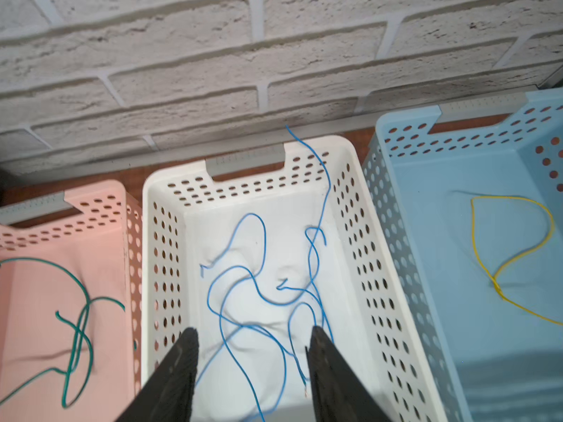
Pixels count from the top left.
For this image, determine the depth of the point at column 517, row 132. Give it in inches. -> I'd estimate 11.9 inches.
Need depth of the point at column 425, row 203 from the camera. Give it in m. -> 0.307 metres, roughly.
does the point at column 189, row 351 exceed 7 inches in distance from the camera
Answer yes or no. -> No.
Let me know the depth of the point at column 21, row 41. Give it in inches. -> It's about 7.2 inches away.
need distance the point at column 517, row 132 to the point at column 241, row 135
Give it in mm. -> roughly 331 millimetres
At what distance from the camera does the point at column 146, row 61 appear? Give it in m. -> That's 0.225 metres.
